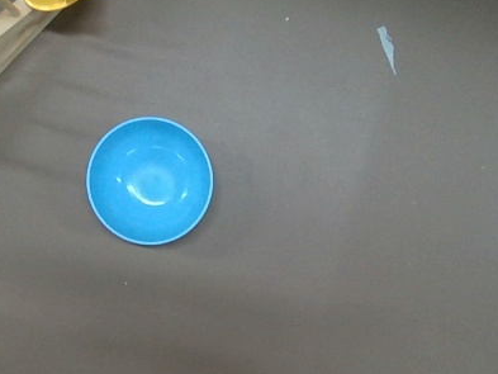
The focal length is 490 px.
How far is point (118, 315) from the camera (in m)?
0.591
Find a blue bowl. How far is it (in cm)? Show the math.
Location: (150, 179)
Opposite edges: (85, 181), (213, 181)
Span in the image = 213 − 85 = 128 px
True span ≈ 13.7 cm
Distance = focal length × true span / span in the image = 490 × 13.7 / 128 = 52.4 cm
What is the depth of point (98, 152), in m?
0.524
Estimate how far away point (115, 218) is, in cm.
54.6
